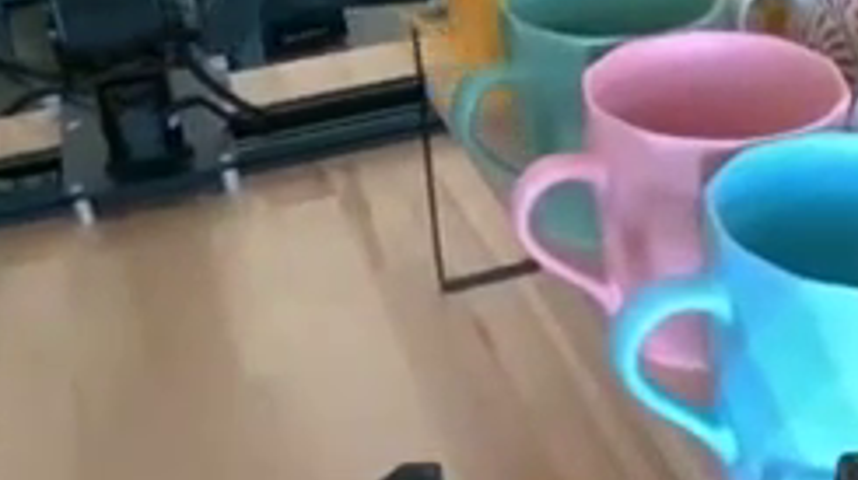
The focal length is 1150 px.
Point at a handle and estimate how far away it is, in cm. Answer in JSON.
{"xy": [691, 296], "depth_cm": 31.3}
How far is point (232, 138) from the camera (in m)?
0.87
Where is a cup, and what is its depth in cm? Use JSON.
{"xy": [709, 92], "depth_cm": 40.8}
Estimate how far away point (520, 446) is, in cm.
60.5
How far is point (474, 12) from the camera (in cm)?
53.2
